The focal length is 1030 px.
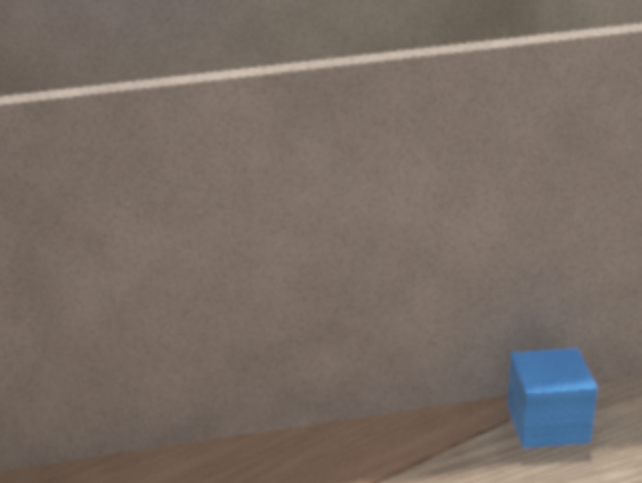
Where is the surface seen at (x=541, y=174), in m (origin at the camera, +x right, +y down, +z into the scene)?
(0.091, -0.027, 0.435)

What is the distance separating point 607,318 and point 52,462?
10.28 inches

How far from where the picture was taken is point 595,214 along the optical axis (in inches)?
17.69

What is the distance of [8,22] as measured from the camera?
2.141 feet

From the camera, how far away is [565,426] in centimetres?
45.1

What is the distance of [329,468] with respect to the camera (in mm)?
449

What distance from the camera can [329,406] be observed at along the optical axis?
1.551 feet

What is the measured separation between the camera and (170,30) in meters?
0.67

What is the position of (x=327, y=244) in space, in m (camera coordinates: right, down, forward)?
(0.003, 0.001, 0.432)

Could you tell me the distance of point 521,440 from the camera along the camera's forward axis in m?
0.46

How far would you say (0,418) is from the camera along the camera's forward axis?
1.453 feet
